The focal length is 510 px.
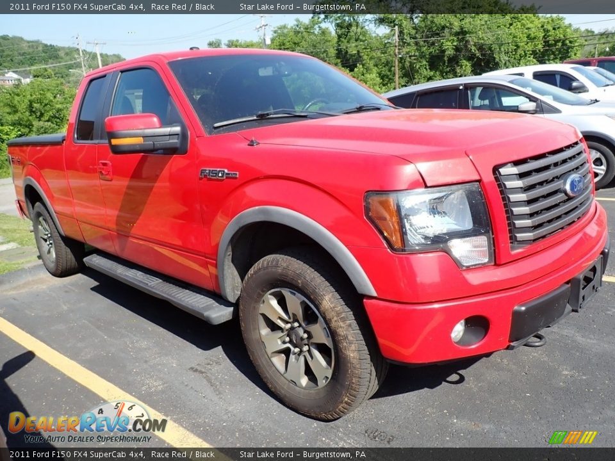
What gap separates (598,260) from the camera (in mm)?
2666

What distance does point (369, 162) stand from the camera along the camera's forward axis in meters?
2.17

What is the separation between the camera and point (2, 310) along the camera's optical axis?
4676 millimetres

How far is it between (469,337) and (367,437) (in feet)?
2.50

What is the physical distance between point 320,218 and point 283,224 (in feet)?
0.93

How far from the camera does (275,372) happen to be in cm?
279

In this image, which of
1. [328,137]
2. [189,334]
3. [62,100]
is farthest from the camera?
[62,100]

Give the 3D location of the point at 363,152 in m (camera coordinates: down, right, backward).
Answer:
(-0.35, 0.25, -2.26)

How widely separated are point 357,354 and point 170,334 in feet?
6.60

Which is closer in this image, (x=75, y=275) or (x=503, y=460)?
(x=503, y=460)

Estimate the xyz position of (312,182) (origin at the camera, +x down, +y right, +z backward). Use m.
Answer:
(-0.22, 0.03, -2.34)

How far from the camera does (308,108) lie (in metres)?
3.38

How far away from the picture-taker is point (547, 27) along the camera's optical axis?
4756cm

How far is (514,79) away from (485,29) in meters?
37.8

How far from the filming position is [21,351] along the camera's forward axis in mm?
3801

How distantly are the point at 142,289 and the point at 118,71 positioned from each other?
1745mm

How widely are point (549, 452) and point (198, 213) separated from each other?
7.19ft

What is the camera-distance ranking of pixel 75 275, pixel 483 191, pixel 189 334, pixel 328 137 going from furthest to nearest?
pixel 75 275 → pixel 189 334 → pixel 328 137 → pixel 483 191

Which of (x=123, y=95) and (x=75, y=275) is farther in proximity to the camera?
(x=75, y=275)

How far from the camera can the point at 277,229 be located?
9.45ft

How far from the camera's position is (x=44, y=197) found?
16.4ft

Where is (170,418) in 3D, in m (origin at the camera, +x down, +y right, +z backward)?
(1.05, -0.77, -2.82)

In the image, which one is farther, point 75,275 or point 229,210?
point 75,275
